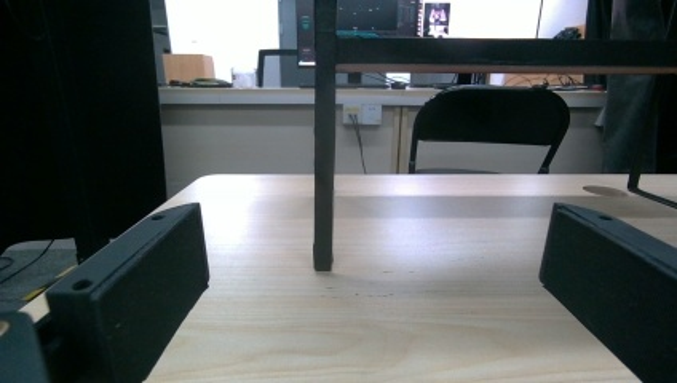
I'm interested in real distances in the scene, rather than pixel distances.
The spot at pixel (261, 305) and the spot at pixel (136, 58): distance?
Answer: 116 cm
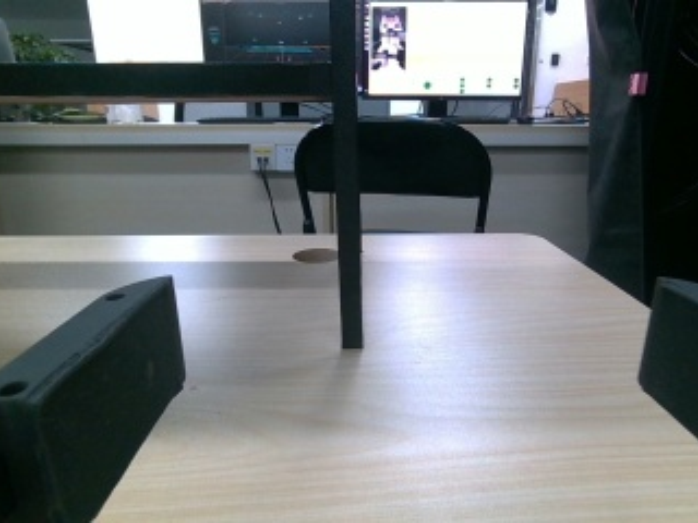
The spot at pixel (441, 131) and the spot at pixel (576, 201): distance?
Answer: 74 cm
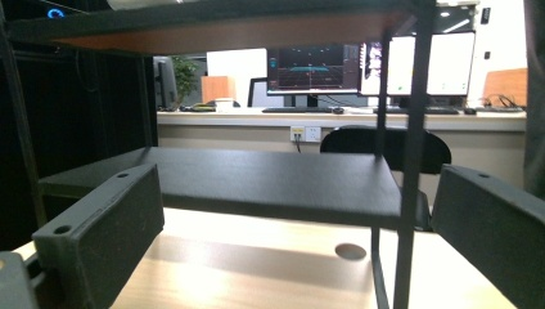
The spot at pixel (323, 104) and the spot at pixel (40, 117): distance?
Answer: 153 cm
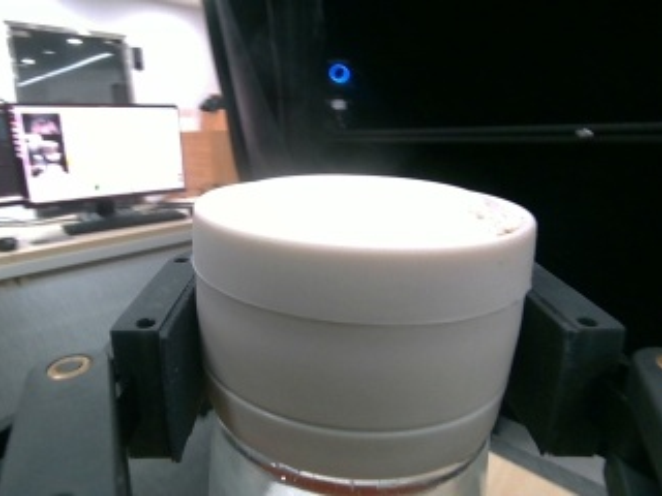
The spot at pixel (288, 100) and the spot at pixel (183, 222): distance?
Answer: 57 cm
